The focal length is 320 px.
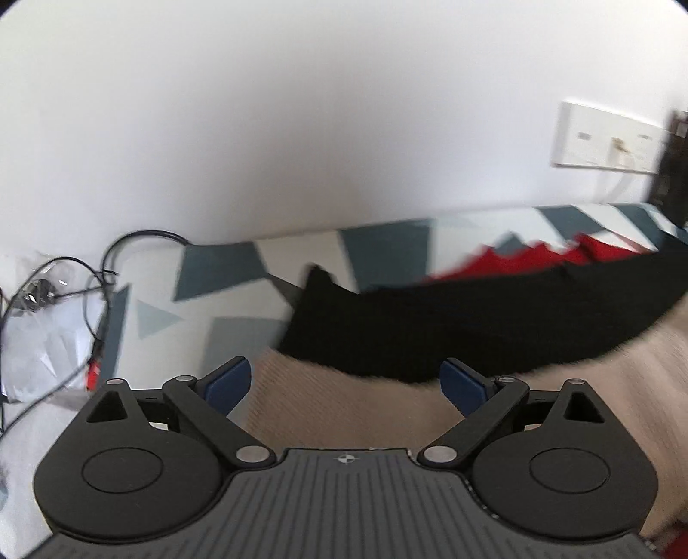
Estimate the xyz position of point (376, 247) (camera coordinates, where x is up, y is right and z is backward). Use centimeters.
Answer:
(3.5, 3.1, -33.4)

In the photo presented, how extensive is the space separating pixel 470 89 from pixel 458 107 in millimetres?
25

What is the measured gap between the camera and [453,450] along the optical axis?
0.060 meters

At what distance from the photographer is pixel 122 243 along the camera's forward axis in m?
0.335

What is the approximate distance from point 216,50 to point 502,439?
343 millimetres

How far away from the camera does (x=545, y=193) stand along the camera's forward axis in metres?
0.373

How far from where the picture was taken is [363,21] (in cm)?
22.6

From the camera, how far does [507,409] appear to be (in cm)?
7.5

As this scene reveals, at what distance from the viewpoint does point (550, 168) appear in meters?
0.347

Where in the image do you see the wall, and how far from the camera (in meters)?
(300,128), 0.294 meters

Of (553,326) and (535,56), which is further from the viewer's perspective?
(535,56)

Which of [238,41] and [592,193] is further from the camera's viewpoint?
[592,193]

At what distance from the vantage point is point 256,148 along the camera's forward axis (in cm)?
30.1

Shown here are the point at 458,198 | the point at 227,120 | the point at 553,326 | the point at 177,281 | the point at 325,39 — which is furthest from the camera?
the point at 458,198

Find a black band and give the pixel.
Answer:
[430,318]

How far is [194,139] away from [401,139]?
21.8 centimetres

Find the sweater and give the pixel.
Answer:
(353,408)

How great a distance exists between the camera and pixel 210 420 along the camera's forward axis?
7.1cm

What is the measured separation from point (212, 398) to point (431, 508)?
0.277ft

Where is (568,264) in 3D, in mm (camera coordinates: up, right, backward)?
(16, 212, -253)

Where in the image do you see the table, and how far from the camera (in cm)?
(224,275), 32.1 cm

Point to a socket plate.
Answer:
(610, 137)
